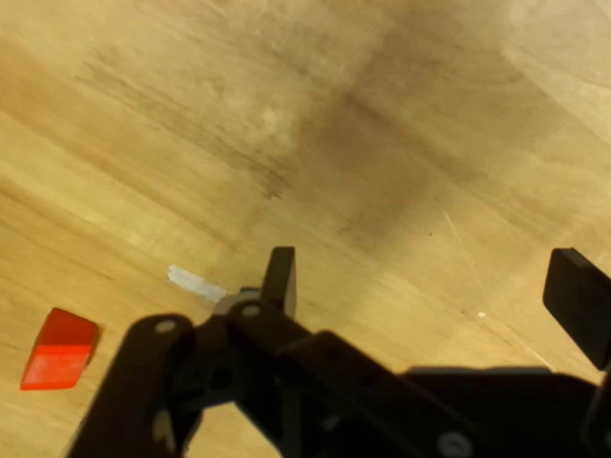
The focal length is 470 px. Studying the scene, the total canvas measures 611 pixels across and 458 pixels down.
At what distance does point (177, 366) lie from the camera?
100 mm

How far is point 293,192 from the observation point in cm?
29.9

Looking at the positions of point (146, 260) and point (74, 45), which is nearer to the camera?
point (74, 45)

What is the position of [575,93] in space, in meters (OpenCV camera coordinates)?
(0.167, -0.084, 0.278)

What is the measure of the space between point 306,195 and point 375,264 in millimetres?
68

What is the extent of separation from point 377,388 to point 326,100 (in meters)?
0.224

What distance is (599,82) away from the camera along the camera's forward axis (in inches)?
10.89

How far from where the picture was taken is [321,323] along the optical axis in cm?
33.6

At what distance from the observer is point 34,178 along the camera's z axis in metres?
0.297

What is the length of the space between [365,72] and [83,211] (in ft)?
0.638

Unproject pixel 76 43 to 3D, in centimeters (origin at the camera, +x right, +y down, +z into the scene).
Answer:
(-12.5, -10.2, 26.8)

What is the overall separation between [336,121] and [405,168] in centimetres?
5.3

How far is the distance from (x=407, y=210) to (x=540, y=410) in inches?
8.96

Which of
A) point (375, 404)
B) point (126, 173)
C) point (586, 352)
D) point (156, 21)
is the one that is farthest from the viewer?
point (126, 173)

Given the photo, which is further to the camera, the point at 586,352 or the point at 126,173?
the point at 126,173

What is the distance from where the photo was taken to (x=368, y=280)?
323 millimetres

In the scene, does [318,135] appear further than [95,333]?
No

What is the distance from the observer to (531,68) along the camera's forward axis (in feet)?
0.895

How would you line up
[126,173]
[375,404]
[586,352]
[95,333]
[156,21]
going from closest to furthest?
[375,404] → [586,352] → [156,21] → [126,173] → [95,333]

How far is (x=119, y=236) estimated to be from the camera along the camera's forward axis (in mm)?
311

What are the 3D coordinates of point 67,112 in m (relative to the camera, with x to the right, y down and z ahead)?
(-0.137, -0.068, 0.281)

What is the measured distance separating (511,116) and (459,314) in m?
0.143

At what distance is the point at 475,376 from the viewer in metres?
0.092
